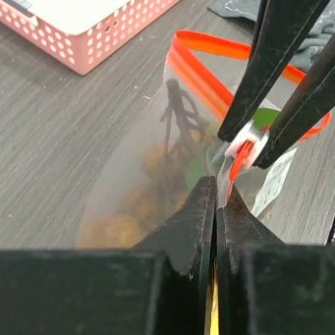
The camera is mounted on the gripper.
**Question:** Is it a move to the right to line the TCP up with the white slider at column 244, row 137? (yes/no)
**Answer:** Yes

